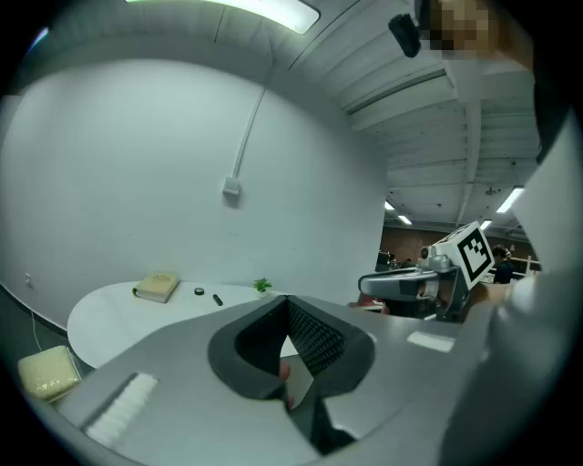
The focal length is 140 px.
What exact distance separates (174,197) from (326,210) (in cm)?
107.0

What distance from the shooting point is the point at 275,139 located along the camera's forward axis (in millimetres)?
840

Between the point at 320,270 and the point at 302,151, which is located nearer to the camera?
the point at 302,151

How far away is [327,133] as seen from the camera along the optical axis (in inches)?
42.35

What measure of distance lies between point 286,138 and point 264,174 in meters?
0.336

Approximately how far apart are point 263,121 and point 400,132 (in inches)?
68.57

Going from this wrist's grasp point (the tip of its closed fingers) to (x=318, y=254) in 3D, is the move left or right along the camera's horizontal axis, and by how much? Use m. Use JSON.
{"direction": "right", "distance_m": 0.246}

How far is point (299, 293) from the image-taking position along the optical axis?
1067 millimetres

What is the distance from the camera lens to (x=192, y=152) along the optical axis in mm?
605

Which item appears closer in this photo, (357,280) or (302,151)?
(302,151)

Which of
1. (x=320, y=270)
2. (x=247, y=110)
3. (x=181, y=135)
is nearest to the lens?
(x=181, y=135)

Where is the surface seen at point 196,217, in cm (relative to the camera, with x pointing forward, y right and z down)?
(66.2, -49.6, -7.1)

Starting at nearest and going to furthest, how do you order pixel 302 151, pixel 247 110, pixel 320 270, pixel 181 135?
pixel 181 135 → pixel 247 110 → pixel 302 151 → pixel 320 270

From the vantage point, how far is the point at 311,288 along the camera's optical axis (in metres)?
1.128

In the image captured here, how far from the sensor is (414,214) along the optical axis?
12.072 feet

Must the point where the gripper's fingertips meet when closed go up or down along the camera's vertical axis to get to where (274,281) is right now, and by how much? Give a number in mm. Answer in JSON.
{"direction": "down", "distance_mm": 308}

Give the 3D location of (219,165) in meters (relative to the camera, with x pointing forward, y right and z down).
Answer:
(0.691, -0.387, -0.375)

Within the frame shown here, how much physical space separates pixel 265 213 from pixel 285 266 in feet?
1.329

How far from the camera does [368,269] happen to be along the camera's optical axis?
1.635 m

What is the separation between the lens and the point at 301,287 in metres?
1.069

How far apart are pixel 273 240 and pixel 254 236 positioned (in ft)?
0.448

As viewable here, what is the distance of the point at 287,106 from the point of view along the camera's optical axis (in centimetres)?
85.3

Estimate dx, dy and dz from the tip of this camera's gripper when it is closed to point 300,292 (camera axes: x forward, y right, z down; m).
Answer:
(0.959, 0.091, 0.454)

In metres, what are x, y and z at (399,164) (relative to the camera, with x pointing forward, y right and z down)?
(1.841, 1.909, -1.149)

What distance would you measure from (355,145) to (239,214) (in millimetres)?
1453

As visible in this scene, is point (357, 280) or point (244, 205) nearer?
point (244, 205)

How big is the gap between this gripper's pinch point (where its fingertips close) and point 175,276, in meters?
0.798
